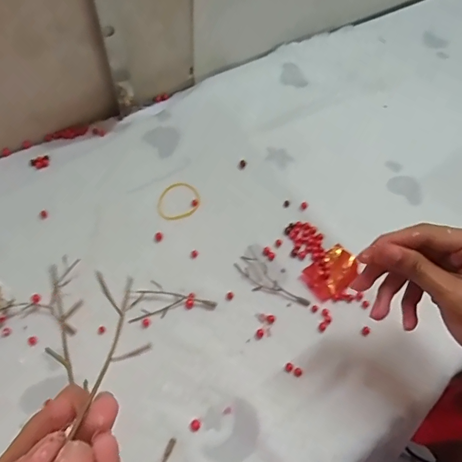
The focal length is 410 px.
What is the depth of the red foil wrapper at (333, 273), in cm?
41.4
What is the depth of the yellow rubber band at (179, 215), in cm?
45.3
